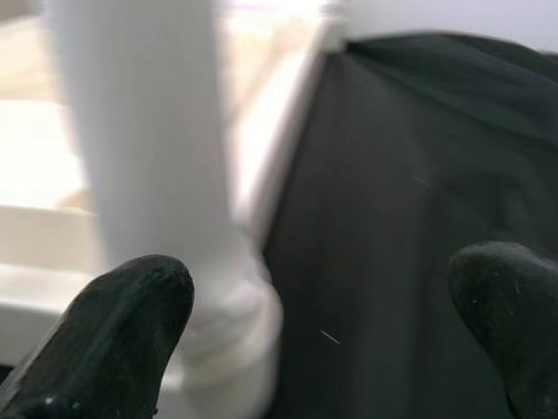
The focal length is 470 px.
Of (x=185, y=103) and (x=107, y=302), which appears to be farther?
(x=185, y=103)

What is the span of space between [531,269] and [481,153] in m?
0.259

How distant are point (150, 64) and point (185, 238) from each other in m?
0.042

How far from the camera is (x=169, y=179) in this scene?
0.353 feet

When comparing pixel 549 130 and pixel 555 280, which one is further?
pixel 549 130

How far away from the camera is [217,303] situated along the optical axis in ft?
0.426

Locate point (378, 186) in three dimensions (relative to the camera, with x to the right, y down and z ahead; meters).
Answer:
(0.060, -0.014, 0.281)

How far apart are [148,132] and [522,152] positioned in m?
0.288

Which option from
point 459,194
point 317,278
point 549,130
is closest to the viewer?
point 317,278

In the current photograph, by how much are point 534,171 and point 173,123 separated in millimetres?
264

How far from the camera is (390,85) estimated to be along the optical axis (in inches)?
17.38

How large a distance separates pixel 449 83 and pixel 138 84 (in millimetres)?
385

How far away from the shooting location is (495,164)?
11.79 inches

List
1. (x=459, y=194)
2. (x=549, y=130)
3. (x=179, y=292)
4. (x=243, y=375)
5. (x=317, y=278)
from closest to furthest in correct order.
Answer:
(x=179, y=292), (x=243, y=375), (x=317, y=278), (x=459, y=194), (x=549, y=130)

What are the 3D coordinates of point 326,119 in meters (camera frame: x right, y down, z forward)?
(0.038, -0.072, 0.372)

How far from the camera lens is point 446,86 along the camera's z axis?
1.361 ft

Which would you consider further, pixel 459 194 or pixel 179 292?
pixel 459 194

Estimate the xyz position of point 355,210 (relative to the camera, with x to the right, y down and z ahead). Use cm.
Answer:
(4.3, 0.1, 25.9)

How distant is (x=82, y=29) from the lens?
9.1cm

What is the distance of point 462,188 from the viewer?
27.5cm

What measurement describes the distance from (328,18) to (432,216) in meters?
0.359

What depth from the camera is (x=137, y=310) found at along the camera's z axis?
75 mm

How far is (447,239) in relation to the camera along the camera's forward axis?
0.770 ft
